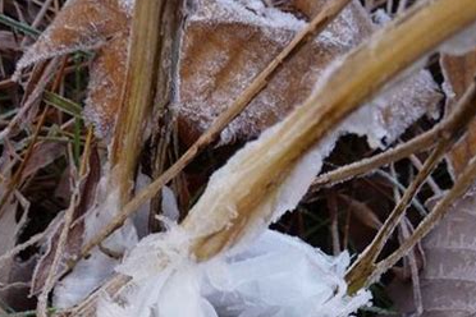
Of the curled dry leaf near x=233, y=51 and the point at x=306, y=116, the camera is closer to the point at x=306, y=116.
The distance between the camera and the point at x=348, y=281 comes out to 300 mm.
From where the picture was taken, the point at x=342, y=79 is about 225 mm away.
